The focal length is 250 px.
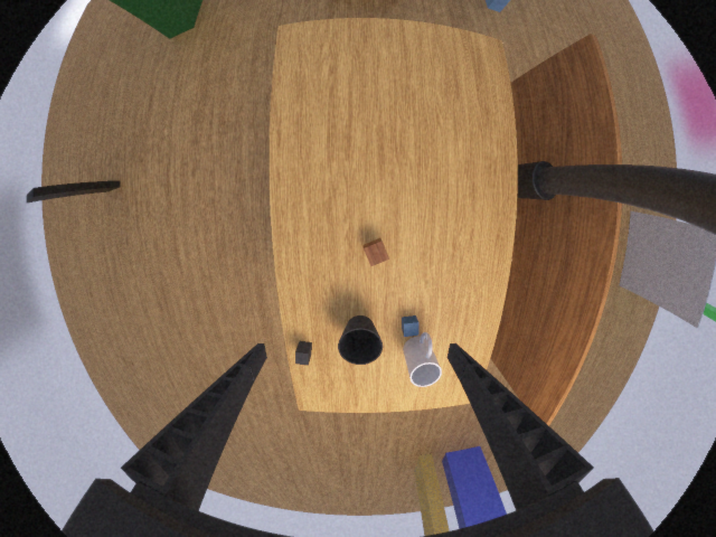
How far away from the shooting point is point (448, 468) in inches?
73.86

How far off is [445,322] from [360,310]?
0.649 feet

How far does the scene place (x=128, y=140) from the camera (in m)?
1.174

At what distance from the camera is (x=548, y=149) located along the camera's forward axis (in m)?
0.466

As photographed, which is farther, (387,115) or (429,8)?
(429,8)

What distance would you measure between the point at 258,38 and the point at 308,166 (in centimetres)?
155.4

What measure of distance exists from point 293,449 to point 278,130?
2.709 m

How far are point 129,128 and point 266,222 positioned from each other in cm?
160.0

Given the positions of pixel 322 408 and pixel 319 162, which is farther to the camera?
pixel 322 408

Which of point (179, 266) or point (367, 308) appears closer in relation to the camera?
point (367, 308)

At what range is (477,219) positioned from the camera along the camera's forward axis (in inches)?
18.26

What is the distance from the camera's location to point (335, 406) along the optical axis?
0.605m

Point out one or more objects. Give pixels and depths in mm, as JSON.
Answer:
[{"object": "cup", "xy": [360, 341], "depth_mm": 527}, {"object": "cube", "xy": [376, 252], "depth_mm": 447}, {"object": "block", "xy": [410, 326], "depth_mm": 495}, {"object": "mug", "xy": [420, 357], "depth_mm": 464}]

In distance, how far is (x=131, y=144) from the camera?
118.8cm

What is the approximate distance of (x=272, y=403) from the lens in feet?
5.903

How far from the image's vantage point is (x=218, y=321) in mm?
1581

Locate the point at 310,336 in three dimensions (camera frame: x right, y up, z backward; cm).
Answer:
(-10.8, -15.4, -54.0)

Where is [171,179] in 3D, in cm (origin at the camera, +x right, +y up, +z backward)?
(-129.5, 61.8, -129.2)
